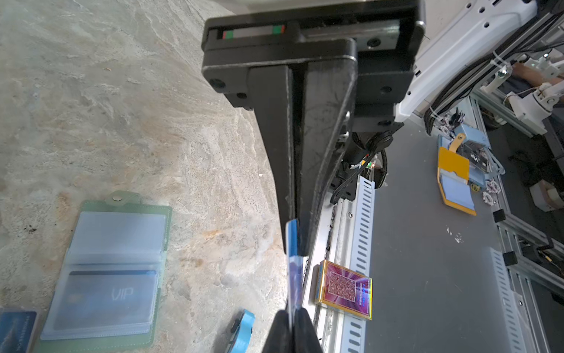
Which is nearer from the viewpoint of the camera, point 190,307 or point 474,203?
point 190,307

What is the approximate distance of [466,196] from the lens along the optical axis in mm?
642

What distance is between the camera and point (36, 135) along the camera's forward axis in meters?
0.34

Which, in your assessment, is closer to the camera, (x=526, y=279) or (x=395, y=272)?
(x=395, y=272)

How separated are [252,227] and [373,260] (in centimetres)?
23.0

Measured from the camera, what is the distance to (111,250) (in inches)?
12.08

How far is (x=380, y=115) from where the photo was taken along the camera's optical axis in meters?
0.14

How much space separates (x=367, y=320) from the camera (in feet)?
1.28

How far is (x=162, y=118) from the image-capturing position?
42.8cm

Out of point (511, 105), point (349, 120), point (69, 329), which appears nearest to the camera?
point (349, 120)

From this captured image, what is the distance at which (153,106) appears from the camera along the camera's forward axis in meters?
0.43

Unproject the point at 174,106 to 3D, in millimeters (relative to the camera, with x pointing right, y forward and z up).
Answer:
(-189, 447, 115)

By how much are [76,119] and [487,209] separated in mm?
929

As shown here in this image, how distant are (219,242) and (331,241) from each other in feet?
0.63

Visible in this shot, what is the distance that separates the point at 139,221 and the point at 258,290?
0.600ft

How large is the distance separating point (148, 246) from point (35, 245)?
115 mm

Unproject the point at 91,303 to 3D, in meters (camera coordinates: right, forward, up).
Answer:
(-0.207, 0.277, -0.129)

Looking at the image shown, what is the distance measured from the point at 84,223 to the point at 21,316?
0.10m

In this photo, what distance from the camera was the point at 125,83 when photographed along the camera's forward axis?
17.05 inches

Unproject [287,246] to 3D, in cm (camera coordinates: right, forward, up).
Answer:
(0.2, 11.2, -3.0)

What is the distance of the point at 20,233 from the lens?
292mm

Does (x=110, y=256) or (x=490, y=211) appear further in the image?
(x=490, y=211)

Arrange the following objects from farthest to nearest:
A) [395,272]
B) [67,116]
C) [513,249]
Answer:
[513,249] → [395,272] → [67,116]
